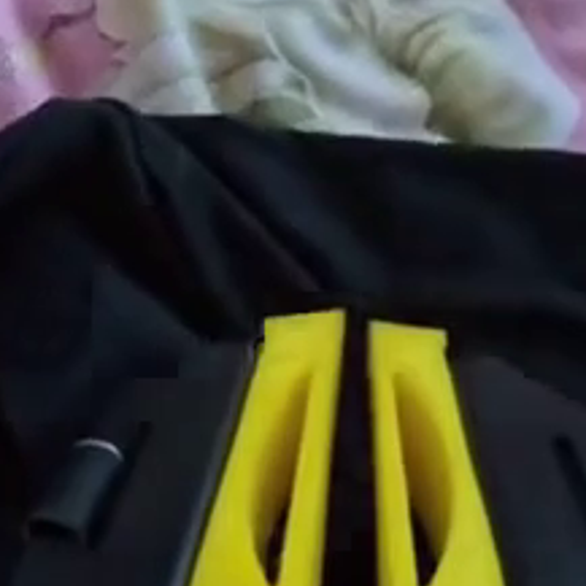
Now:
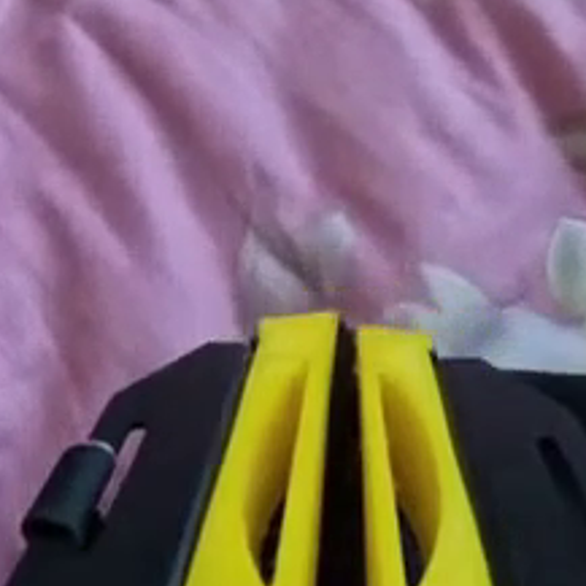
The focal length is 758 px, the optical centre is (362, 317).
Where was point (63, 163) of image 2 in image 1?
out of view
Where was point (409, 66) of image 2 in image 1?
out of view
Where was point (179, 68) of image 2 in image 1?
out of view
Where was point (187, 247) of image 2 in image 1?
out of view
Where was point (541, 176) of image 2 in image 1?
out of view
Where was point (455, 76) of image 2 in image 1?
out of view
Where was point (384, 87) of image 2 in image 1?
out of view
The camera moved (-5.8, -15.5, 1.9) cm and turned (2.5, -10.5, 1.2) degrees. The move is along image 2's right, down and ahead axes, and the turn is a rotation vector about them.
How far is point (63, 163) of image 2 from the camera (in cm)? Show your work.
In image 1: out of view, so can't triangulate
Depth ~ 30.9 cm
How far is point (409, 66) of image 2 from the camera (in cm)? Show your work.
In image 1: out of view, so can't triangulate
Depth ~ 34.4 cm
